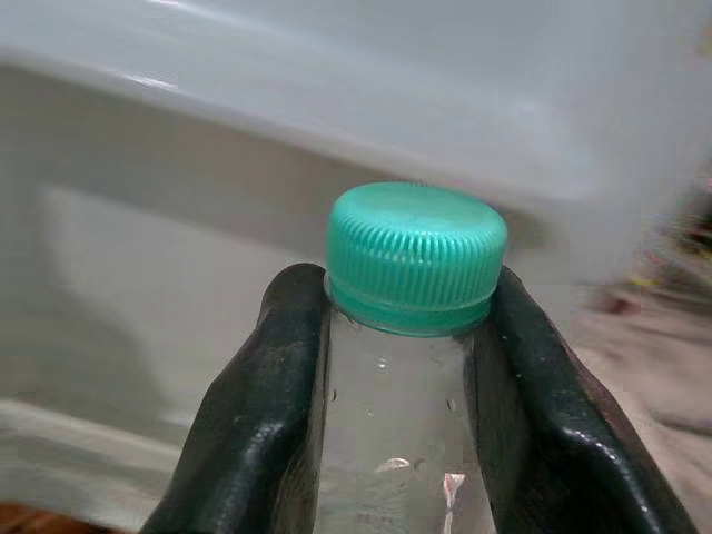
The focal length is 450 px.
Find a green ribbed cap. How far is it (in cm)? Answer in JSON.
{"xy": [414, 255], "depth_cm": 6.7}
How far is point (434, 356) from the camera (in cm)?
7.8
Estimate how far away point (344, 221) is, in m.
0.075
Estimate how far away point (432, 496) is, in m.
0.102
